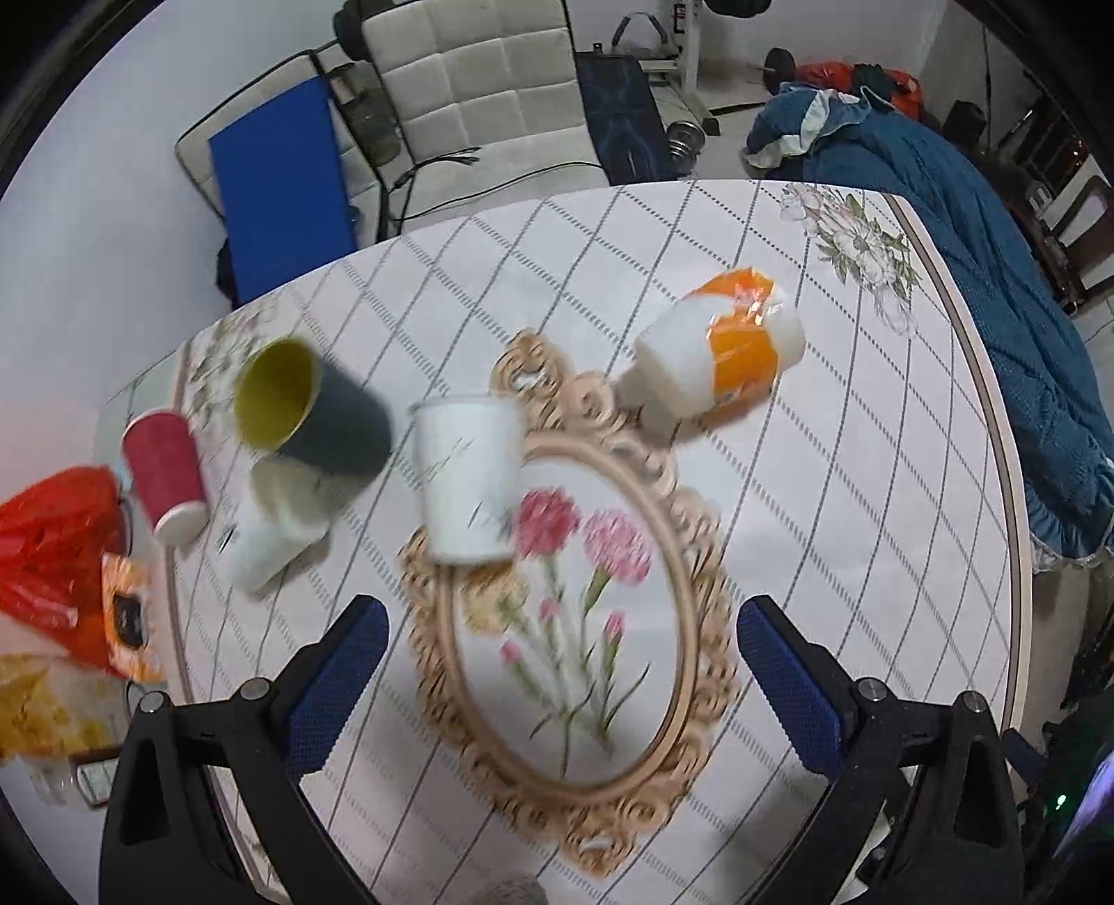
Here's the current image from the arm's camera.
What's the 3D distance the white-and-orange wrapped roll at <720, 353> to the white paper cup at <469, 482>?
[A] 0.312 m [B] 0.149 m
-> [B] 0.149 m
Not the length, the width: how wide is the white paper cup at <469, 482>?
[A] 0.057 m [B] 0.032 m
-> [A] 0.057 m
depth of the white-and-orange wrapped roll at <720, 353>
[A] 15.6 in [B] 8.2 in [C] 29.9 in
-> [B] 8.2 in
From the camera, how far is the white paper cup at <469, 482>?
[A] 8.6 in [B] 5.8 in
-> [A] 8.6 in
